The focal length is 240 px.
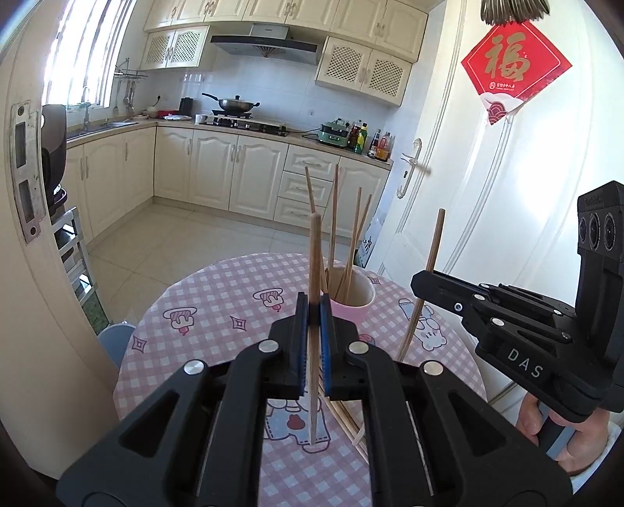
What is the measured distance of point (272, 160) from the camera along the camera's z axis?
5.827 feet

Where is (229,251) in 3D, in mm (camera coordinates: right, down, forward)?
(-593, 76, 1615)

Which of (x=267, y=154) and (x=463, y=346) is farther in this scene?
(x=267, y=154)

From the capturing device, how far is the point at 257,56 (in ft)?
5.751

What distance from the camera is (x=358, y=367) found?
7.2 centimetres

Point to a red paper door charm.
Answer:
(515, 66)

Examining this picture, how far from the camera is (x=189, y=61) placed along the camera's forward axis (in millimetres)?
1520

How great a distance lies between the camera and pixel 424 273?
0.471 ft

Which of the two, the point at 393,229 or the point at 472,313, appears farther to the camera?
the point at 393,229

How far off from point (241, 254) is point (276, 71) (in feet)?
5.616

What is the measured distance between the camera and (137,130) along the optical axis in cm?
133.2

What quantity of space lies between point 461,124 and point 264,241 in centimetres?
155.8

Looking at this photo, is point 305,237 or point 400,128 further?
point 305,237

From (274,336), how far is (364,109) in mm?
2369

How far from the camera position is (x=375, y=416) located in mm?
49

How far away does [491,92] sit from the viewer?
430 mm

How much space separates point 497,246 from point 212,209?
6.718 feet

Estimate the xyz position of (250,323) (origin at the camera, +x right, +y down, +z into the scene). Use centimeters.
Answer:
(-9.4, 12.3, 33.4)
